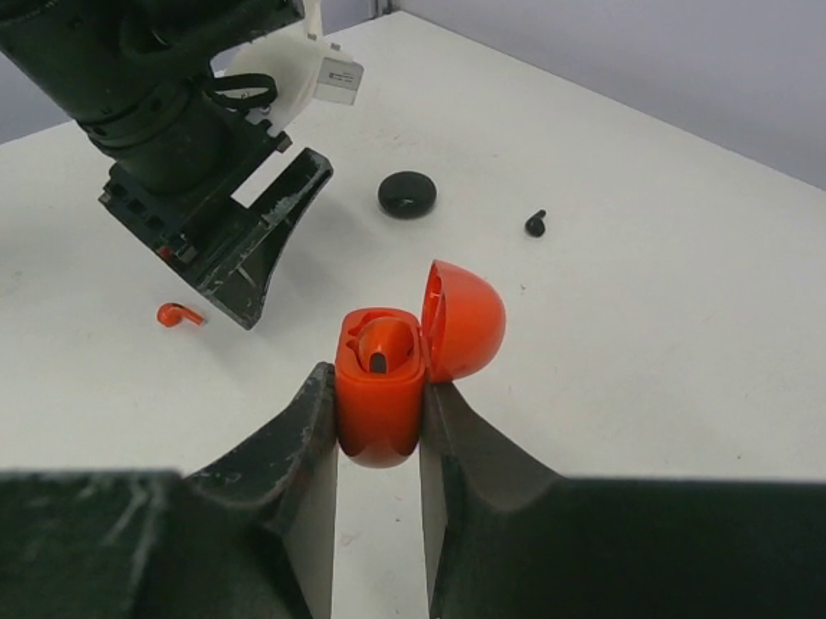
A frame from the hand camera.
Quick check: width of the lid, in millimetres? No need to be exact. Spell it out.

Nineteen millimetres

